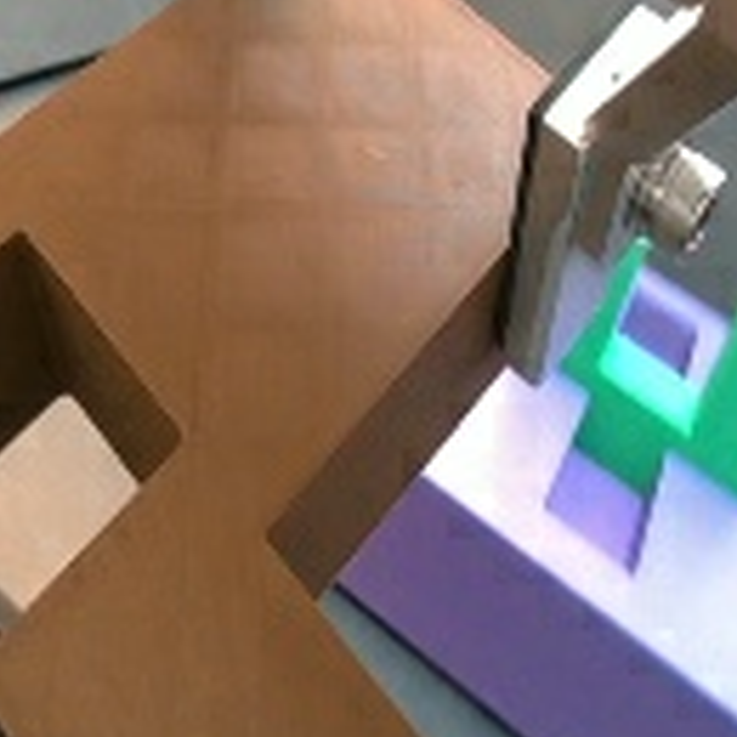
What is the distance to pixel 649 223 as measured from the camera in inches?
4.71

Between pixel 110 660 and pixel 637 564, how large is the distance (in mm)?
240

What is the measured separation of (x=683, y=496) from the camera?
0.339 m

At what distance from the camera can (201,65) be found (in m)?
0.140

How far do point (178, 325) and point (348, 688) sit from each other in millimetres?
44

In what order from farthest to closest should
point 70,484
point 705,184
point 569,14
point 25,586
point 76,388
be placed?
1. point 569,14
2. point 70,484
3. point 25,586
4. point 76,388
5. point 705,184

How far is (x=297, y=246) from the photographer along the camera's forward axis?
0.126 meters

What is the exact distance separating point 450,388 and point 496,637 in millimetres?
176

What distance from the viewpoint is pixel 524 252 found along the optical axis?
0.124 metres

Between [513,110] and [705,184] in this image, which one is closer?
[705,184]

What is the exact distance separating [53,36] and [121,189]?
16.66 inches

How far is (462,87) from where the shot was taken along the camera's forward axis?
142 mm

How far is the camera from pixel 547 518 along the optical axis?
300mm

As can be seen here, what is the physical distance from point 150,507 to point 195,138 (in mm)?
47

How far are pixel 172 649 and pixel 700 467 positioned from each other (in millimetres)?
299

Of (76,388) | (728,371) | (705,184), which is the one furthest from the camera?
(728,371)

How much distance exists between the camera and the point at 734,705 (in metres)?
0.270

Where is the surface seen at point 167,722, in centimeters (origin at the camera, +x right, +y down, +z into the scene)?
(-2.2, 2.9, 9.5)

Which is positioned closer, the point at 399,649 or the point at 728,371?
the point at 399,649

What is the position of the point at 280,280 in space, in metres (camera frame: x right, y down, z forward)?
(-0.012, -0.009, 0.124)

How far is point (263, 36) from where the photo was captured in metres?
0.143

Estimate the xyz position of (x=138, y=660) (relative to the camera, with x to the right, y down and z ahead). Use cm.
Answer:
(-2.6, 2.4, 9.8)

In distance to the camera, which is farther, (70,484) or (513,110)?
(70,484)
